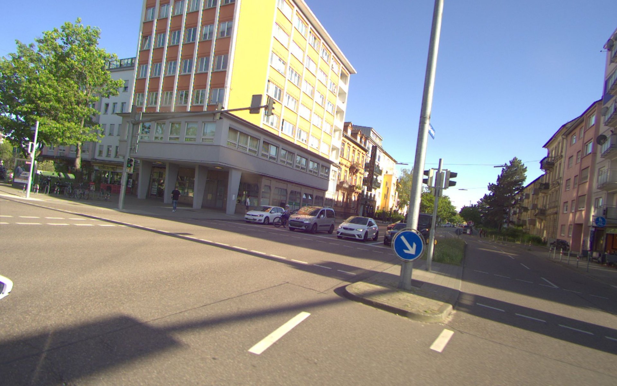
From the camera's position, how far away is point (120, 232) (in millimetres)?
9860

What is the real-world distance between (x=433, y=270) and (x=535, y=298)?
2.78 m

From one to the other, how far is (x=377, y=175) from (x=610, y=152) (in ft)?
142

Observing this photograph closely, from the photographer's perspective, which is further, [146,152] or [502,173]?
[502,173]

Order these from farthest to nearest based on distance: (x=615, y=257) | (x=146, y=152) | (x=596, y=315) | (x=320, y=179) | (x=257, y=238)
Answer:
(x=320, y=179)
(x=146, y=152)
(x=615, y=257)
(x=257, y=238)
(x=596, y=315)

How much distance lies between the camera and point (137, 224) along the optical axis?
42.2ft

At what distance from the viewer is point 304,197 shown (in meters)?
41.9

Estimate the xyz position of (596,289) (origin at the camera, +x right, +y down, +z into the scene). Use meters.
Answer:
(11.23, 3.29, 12.43)

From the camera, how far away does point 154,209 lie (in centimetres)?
2371

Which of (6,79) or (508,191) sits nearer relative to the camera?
(6,79)

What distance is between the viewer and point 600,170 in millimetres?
30811

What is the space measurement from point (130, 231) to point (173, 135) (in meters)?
21.2

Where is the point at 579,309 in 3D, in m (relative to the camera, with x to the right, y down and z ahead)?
(6.72, 2.58, 7.91)

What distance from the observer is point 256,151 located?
30.8 meters

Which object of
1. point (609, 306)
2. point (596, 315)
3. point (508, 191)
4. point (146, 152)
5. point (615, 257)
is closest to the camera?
point (596, 315)

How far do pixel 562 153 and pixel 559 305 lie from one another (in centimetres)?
4778

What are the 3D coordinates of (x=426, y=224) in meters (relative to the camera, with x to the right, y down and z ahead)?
(8.45, 1.60, 23.06)

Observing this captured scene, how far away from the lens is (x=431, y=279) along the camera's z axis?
8777 millimetres

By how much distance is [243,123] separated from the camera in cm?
2772

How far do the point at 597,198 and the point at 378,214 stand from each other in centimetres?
4217

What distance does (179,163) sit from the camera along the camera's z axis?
30.2 m

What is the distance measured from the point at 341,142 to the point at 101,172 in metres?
35.9

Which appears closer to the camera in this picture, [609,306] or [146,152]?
[609,306]
